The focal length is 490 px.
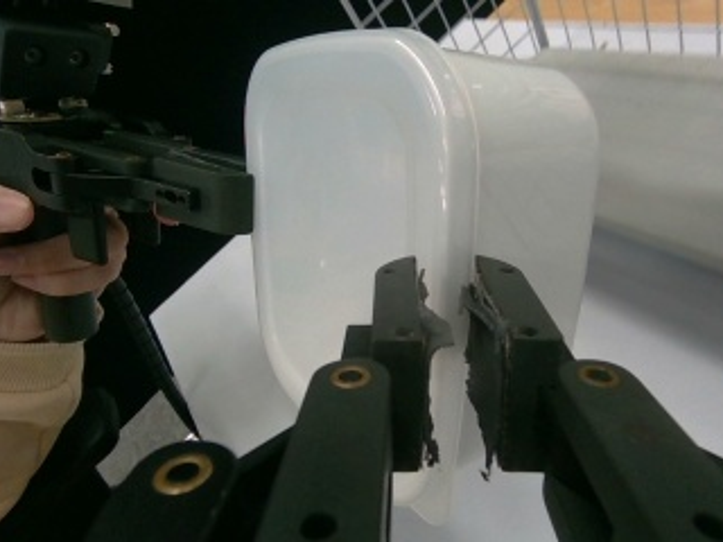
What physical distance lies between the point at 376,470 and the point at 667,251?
0.282 meters

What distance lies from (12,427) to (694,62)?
0.499 m

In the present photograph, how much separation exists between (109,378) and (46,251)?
1198mm

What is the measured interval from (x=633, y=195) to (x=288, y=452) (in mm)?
308

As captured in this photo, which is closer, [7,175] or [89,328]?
[7,175]

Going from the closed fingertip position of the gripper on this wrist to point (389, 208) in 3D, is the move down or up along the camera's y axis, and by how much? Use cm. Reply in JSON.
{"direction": "up", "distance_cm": 2.3}

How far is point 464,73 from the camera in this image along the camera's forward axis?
118mm

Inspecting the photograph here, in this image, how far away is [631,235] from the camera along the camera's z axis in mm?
285

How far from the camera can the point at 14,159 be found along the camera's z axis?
189mm

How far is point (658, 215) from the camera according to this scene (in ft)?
0.913

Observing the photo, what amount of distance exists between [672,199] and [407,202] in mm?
237

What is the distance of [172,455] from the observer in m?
0.059

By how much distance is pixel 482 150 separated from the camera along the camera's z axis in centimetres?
11.4

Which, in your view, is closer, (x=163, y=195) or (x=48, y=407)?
(x=163, y=195)

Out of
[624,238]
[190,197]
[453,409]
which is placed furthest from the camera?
[624,238]

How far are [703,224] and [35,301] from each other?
0.356 m

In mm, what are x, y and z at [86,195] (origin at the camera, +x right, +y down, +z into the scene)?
(-99, -28, 187)

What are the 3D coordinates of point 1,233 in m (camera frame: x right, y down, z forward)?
(-0.152, -0.016, 0.221)

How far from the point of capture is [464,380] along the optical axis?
104 millimetres

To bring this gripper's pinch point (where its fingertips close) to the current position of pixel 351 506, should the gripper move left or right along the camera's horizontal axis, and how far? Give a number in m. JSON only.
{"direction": "left", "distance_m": 0.020}

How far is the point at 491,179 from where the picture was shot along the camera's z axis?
118 millimetres

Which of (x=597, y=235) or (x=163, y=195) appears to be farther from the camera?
(x=597, y=235)

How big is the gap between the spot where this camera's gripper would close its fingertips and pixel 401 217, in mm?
28

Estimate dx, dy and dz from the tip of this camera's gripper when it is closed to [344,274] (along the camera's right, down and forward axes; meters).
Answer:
(-0.024, -0.005, 0.056)

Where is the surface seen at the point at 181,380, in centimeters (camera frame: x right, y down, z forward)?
(-15.6, 9.6, 44.5)

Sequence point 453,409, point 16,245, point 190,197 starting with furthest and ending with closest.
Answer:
point 16,245 > point 190,197 > point 453,409

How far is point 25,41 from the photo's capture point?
8.18 inches
